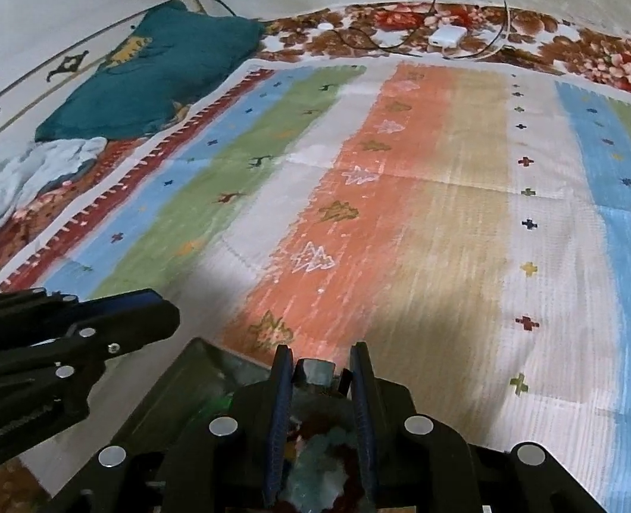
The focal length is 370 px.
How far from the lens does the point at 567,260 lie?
0.890 feet

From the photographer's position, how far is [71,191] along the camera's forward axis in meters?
0.54

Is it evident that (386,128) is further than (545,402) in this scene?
Yes

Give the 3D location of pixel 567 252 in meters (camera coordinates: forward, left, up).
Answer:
(0.277, -0.229, 0.006)

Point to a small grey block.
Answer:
(316, 372)

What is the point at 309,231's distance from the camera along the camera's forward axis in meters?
0.36

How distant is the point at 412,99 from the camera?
0.54 meters

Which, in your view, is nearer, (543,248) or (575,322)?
(575,322)

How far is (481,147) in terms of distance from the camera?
16.50 inches

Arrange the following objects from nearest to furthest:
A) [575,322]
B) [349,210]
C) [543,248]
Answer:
[575,322], [543,248], [349,210]

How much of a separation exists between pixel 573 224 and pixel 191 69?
0.80 metres

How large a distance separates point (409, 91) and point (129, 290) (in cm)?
52.1

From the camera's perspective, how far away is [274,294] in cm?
31.1

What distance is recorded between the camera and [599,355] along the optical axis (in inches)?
8.01

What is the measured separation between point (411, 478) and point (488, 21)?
1045 millimetres

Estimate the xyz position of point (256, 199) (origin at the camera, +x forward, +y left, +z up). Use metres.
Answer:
(0.417, 0.068, 0.066)

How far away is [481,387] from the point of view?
0.708ft

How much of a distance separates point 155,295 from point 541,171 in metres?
0.41
